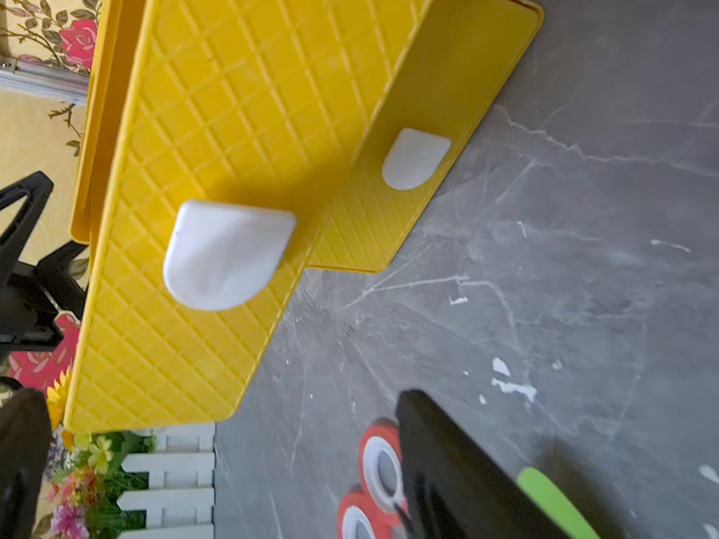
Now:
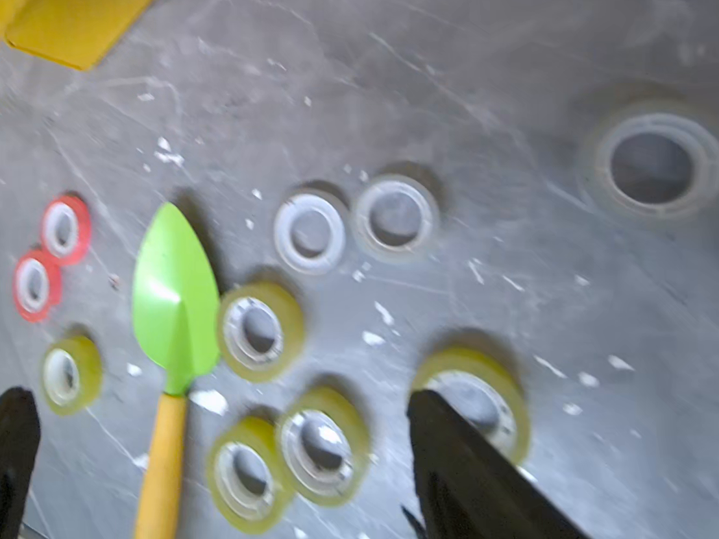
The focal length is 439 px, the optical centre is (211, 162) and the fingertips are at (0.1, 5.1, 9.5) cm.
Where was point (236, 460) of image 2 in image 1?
out of view
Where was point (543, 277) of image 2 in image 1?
out of view
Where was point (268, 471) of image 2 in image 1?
out of view
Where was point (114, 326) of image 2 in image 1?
out of view
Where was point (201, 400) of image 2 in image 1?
out of view
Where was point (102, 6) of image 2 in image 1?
[386, 207]
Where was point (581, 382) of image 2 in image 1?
out of view
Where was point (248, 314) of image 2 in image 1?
out of view
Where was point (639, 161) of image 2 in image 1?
out of view
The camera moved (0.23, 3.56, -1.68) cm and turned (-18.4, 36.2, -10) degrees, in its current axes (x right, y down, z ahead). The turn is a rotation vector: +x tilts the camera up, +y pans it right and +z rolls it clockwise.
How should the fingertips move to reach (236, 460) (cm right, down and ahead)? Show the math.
Same point in image 1: out of view, so can't triangulate
Depth by eye ≈ 25.2 cm
Right of the camera ≈ 1.4 cm
Down from the camera ≈ 16.0 cm
From the fingertips = (right, down, depth) - fingertips = (1.4, 16.0, 25.2) - (0.1, 5.1, 9.5) = (1.3, 10.9, 15.7) cm
Between the fingers? no
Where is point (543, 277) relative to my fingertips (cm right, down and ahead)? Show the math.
Same point in image 1: out of view, so can't triangulate
Depth by eye ≈ 19.3 cm
Right of the camera ≈ 14.6 cm
Down from the camera ≈ 4.7 cm
From the fingertips = (right, down, depth) - fingertips = (14.6, 4.7, 19.3) - (0.1, 5.1, 9.5) = (14.5, -0.4, 9.8) cm
Between the fingers? no
